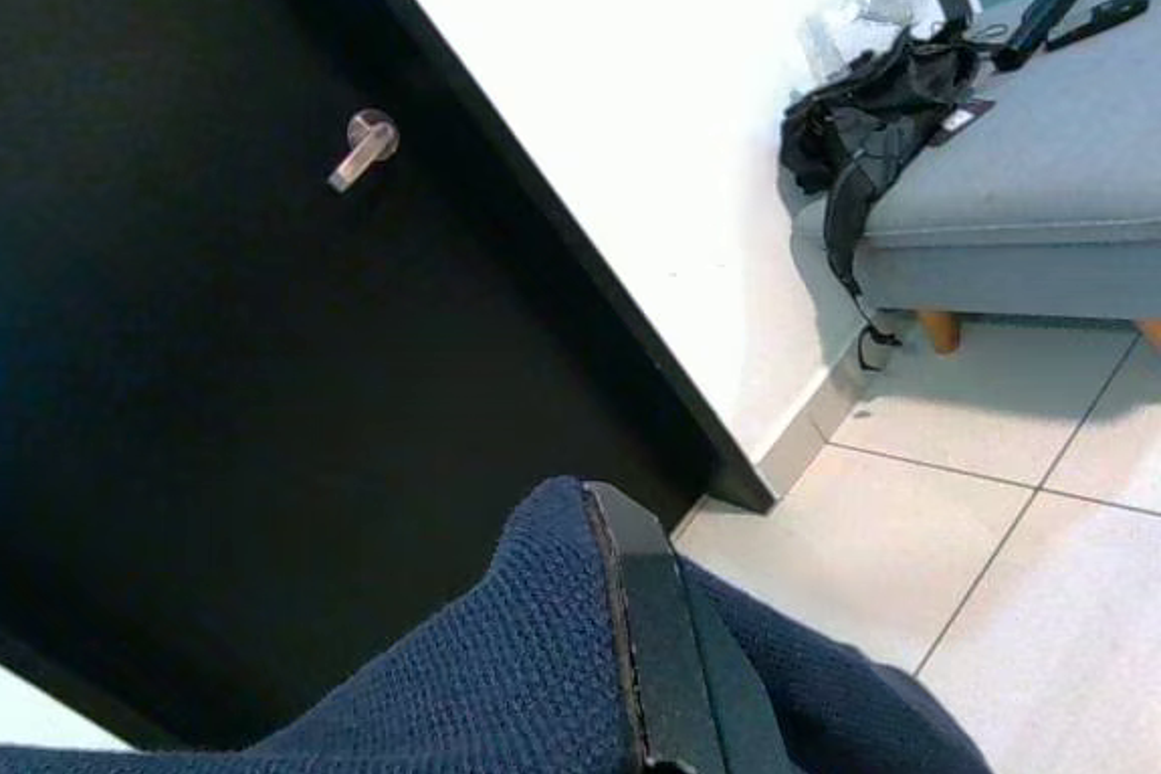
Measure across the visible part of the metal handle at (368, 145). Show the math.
Real size ≈ 9.6 cm
Opposite edges: (356, 180), (381, 112)
Apparent size = √((381 − 356)² + (180 − 112)²) = 72 px
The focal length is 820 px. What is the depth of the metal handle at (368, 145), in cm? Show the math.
Distance = focal length × real size / apparent size = 820 × 9.6 / 72 = 109.3 cm
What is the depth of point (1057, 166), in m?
0.927
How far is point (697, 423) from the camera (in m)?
1.231
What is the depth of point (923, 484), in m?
1.178
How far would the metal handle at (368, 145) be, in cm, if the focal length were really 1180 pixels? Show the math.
Distance = focal length × real size / apparent size = 1180 × 9.6 / 72 = 157.3 cm
